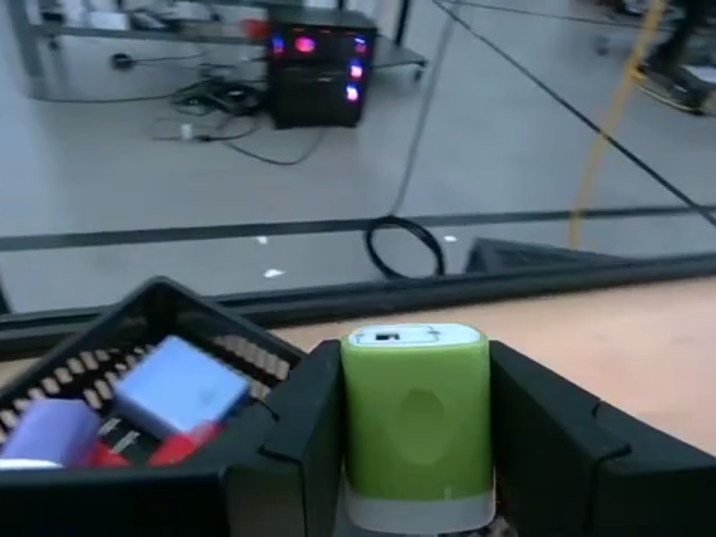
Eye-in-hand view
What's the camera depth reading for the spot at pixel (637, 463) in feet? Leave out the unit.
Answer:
0.2
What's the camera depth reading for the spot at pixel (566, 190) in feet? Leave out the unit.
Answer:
7.6
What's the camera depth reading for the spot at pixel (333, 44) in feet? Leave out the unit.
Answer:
7.1
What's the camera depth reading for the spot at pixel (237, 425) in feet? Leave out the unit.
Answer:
0.2
